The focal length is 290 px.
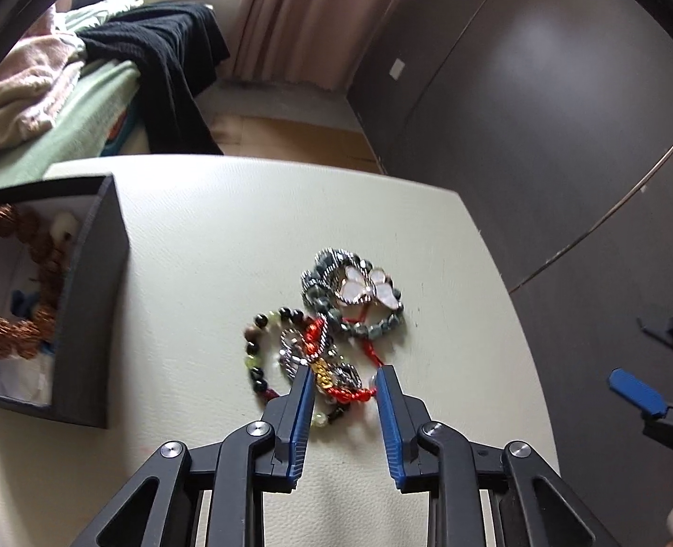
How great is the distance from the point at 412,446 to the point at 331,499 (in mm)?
84

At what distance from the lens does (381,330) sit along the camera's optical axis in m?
0.17

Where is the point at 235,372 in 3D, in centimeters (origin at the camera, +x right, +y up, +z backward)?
(-5.2, -5.0, -13.7)

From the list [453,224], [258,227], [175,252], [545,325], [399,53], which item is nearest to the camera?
[175,252]

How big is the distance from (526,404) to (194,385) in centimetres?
24.0

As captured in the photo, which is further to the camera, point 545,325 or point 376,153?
point 376,153

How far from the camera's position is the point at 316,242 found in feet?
0.67

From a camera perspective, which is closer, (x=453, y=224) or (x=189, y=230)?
(x=189, y=230)

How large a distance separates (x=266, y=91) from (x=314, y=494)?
154.0cm

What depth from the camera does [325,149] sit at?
106.7cm

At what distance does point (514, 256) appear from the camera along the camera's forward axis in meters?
0.57

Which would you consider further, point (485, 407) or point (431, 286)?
point (431, 286)

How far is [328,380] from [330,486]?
0.06 m

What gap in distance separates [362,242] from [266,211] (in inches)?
2.92

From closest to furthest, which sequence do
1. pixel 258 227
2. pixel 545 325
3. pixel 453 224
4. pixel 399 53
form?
pixel 258 227 < pixel 453 224 < pixel 545 325 < pixel 399 53

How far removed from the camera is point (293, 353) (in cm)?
14.9

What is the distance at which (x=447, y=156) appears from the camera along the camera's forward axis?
0.77m

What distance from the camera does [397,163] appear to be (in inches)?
40.00

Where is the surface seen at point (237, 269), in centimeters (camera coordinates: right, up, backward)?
(-6.0, 0.3, -17.0)

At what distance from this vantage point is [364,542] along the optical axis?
0.335ft

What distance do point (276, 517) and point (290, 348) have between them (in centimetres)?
9.1

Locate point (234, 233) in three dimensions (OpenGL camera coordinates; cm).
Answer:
(-6.7, 2.7, -18.4)

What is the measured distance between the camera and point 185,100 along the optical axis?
52.7 cm
